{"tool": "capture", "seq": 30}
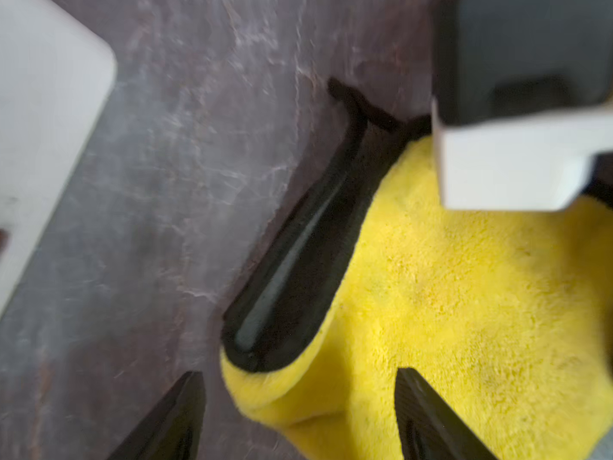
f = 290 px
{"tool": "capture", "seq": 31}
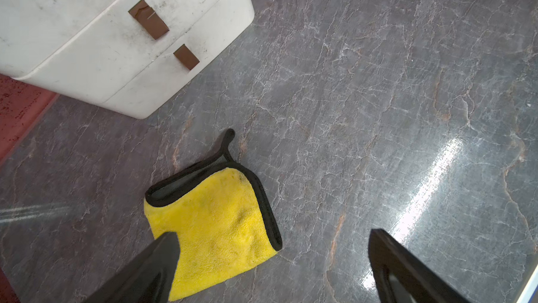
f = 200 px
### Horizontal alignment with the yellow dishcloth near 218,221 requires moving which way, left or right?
left

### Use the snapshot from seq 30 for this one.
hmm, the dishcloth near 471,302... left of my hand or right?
right

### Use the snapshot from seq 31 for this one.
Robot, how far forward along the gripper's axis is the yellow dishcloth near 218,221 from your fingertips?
12.5 centimeters

